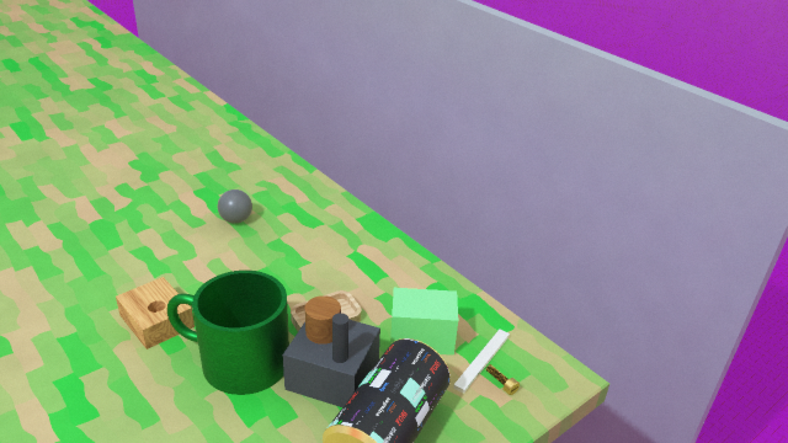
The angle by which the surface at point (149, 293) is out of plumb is 90 deg.
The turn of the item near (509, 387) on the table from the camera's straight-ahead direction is 41 deg.
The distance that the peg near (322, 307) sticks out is 0.031 m.
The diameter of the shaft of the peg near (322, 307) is 0.033 m.
